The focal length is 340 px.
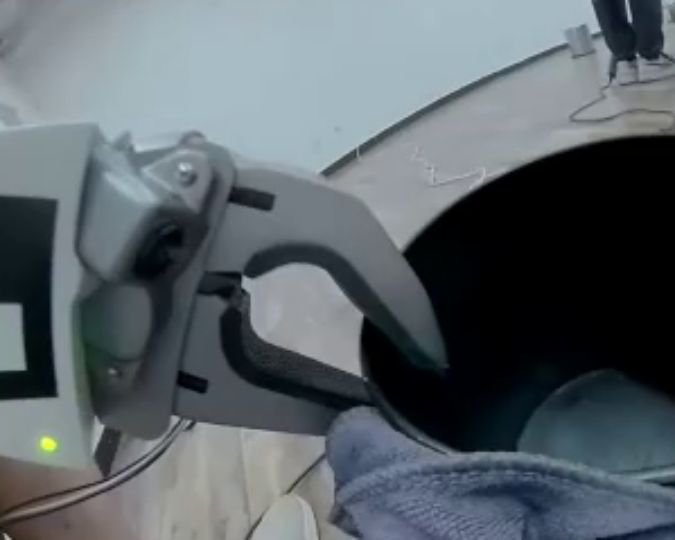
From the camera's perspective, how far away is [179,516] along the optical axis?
0.64 m

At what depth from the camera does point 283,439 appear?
0.58 meters

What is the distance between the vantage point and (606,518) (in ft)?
0.16

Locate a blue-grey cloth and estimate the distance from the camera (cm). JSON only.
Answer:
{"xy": [513, 536], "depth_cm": 5.7}

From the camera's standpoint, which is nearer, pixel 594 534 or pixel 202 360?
pixel 594 534

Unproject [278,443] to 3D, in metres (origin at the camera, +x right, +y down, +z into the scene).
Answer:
(-0.120, 0.296, 0.582)

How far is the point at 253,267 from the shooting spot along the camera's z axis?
0.13m

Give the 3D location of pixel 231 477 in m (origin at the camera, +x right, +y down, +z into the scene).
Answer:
(-0.230, 0.375, 0.609)

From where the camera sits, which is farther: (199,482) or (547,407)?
(199,482)

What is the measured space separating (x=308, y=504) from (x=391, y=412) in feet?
1.30

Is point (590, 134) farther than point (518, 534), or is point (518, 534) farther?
point (590, 134)

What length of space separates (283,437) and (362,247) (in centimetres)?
55.9

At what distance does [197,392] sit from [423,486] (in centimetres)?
9.3

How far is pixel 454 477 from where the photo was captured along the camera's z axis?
6.7 cm

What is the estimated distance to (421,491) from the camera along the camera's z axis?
0.07 meters

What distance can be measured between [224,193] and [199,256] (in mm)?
22

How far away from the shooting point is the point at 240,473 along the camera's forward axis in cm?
59.9

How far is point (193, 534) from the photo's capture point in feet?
1.85
